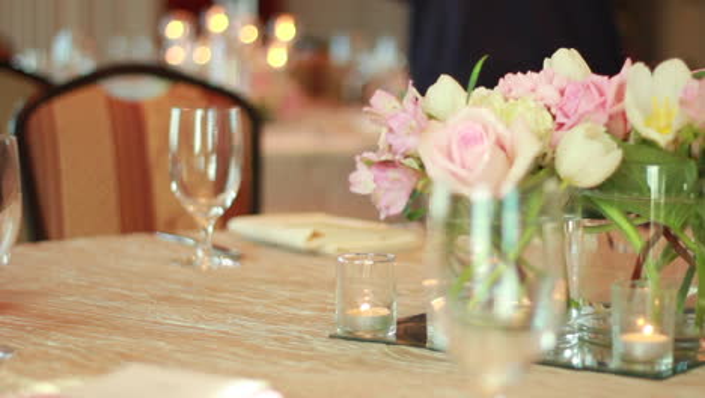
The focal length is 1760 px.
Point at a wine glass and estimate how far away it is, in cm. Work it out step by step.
Position in the image: (205, 171)
Opposite edges: (204, 109), (208, 267)
Apparent span = √((208 − 204)² + (267 − 109)²) = 158 px
Actual span ≈ 16.2 cm
Distance from the camera = focal length × actual span / apparent span = 1760 × 16.2 / 158 = 180.5 cm
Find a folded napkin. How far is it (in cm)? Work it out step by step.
Position in the image: (324, 232)
Opposite edges: (228, 225), (419, 240)
Apparent span = √((419 − 228)² + (240 − 225)²) = 192 px
Actual span ≈ 21.5 cm
Distance from the camera = focal length × actual span / apparent span = 1760 × 21.5 / 192 = 197.1 cm
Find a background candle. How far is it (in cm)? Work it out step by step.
Position in the image: (645, 347)
Opposite edges: (622, 347), (669, 345)
Apparent span = √((669 − 622)² + (347 − 345)²) = 47 px
Actual span ≈ 3.6 cm
Distance from the camera = focal length × actual span / apparent span = 1760 × 3.6 / 47 = 134.8 cm
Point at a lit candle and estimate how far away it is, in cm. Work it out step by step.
Position in the image: (368, 318)
Opposite edges: (344, 321), (390, 317)
Apparent span = √((390 − 344)² + (321 − 317)²) = 46 px
Actual span ≈ 3.9 cm
Distance from the camera = focal length × actual span / apparent span = 1760 × 3.9 / 46 = 149.2 cm
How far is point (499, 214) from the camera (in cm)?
110.7
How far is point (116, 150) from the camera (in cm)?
243.2
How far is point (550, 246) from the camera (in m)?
1.138
